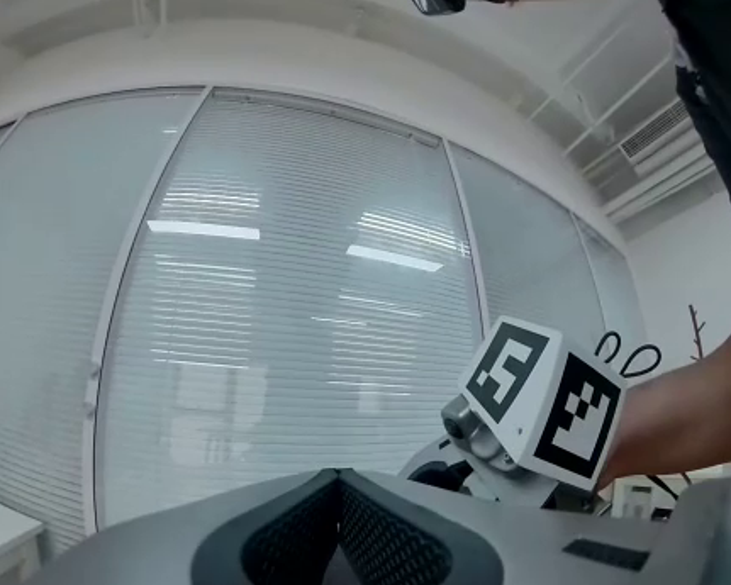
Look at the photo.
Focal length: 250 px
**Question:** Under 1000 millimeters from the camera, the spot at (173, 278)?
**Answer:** yes

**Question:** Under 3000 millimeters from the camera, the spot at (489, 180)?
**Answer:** yes

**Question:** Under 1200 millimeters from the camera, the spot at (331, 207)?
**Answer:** yes

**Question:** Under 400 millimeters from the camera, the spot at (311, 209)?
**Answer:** no

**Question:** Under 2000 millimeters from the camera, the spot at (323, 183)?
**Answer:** yes

